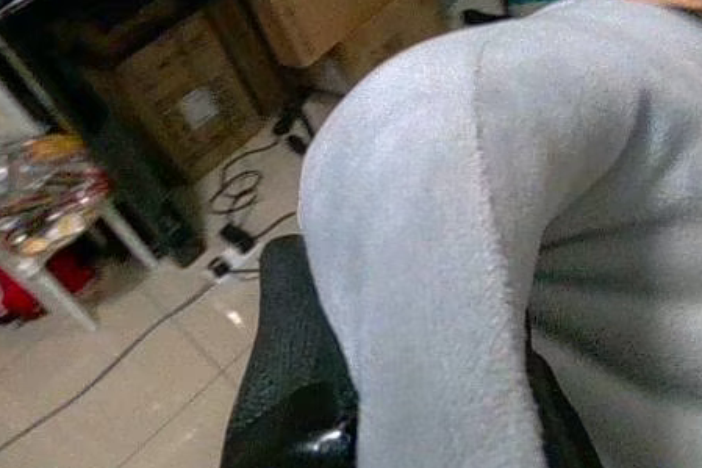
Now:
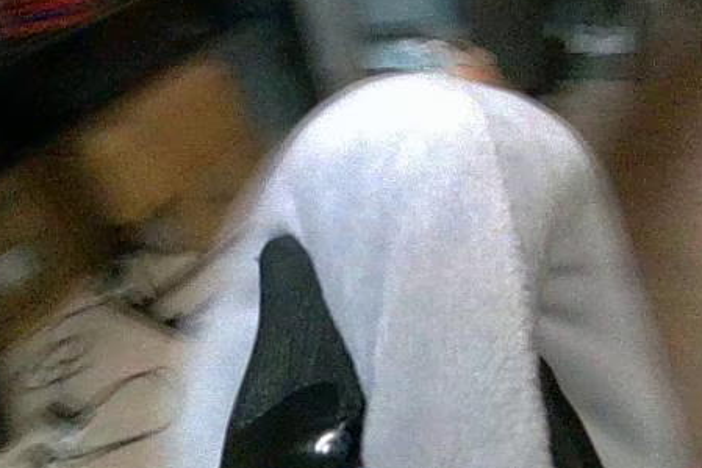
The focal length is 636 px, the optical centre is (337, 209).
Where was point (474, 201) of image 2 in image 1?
moved
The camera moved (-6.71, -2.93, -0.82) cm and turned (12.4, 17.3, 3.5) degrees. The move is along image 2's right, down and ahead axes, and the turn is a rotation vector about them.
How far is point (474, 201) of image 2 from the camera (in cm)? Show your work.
In image 1: it moved, so can't triangulate
Depth ≈ 6.1 cm
